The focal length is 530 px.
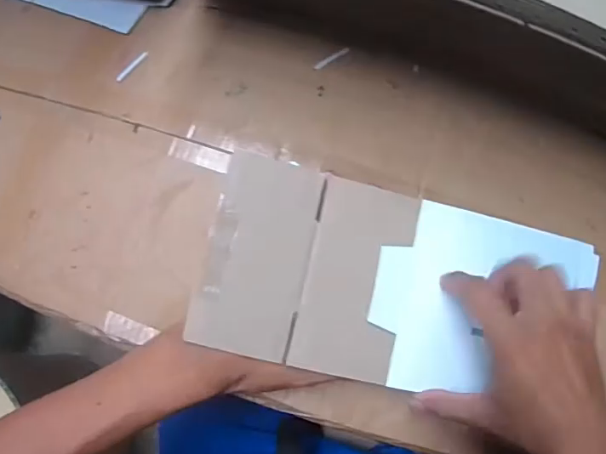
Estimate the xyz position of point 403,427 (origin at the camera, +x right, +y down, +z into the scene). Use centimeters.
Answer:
(7.6, 15.5, 37.7)

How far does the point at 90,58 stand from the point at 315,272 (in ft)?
1.040

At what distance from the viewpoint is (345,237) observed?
1.238ft

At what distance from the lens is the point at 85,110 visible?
1.483 ft

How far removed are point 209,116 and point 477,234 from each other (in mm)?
245

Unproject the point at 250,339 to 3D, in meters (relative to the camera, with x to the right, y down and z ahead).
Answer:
(-0.036, 0.077, 0.352)

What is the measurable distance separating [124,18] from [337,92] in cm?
23.2

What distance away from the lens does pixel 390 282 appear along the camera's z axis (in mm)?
374

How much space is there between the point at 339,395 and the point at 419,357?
0.066 m

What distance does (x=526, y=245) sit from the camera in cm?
38.6

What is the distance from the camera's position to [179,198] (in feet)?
1.392

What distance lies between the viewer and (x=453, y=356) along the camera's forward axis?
14.40 inches

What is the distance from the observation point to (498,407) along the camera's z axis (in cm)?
29.3

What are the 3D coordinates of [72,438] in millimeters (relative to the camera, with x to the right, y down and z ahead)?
(-159, 142, 312)

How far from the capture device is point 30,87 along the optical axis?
469 mm

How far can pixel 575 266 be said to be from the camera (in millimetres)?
388
